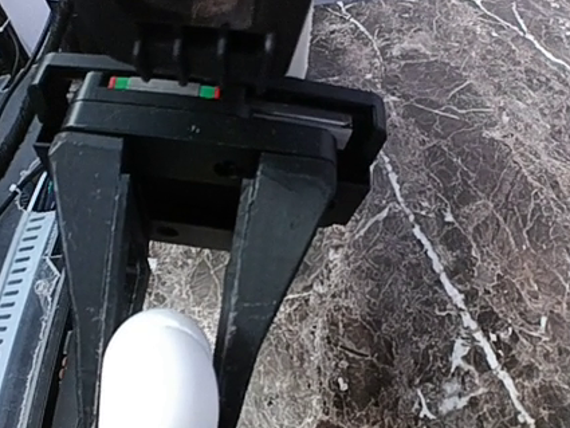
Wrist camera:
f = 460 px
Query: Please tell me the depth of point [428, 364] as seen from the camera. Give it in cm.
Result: Roughly 23.2 cm from the viewpoint.
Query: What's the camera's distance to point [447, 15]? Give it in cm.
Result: It's about 47.6 cm away.
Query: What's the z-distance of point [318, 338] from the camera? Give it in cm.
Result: About 25.4 cm.
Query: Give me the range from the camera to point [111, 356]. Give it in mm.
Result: Point [111, 356] sits about 87 mm away.
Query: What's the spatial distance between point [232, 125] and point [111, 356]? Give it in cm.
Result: About 6.1 cm, straight-line.
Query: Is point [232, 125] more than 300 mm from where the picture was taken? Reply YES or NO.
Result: NO
